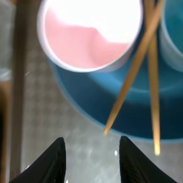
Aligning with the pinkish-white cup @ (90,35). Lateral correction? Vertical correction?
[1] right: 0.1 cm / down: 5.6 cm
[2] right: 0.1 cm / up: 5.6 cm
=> [2] right: 0.1 cm / up: 5.6 cm
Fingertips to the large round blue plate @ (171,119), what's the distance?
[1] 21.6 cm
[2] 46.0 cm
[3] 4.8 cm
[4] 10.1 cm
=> [4] 10.1 cm
